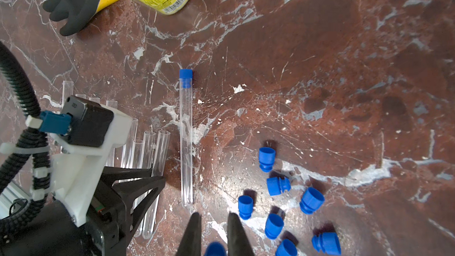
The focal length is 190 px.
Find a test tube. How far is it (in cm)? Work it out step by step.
Location: (186, 73)
Endpoints: (185, 69), (186, 207)
Size in pixels = √((186 − 185)² + (207 − 69)²) = 138 px
Actual size ≈ 16.0 cm
Depth = focal length × actual size / size in pixels = 190 × 16.0 / 138 = 22.0 cm
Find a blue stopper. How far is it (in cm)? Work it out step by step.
Location: (312, 200)
Endpoints: (302, 211), (319, 191)
Size in pixels = √((319 − 302)² + (211 − 191)²) = 26 px
Actual size ≈ 2.3 cm
Depth = focal length × actual size / size in pixels = 190 × 2.3 / 26 = 16.8 cm
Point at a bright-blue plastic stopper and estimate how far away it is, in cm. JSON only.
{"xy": [274, 221], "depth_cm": 18.6}
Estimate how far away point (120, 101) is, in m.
0.294
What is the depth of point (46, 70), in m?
0.389
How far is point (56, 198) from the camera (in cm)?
16.5
